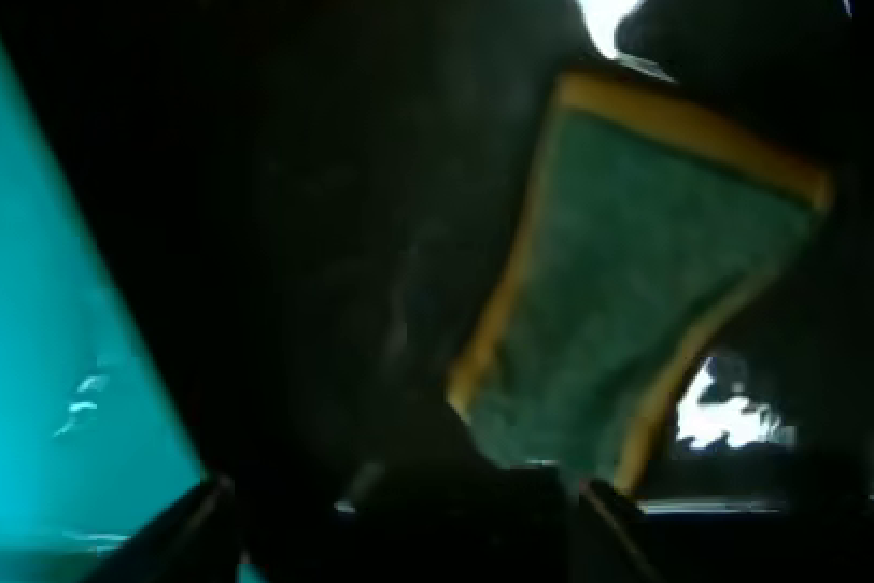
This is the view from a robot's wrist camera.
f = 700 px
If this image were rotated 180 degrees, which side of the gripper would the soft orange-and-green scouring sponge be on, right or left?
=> left
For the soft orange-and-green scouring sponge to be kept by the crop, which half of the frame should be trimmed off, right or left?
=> left
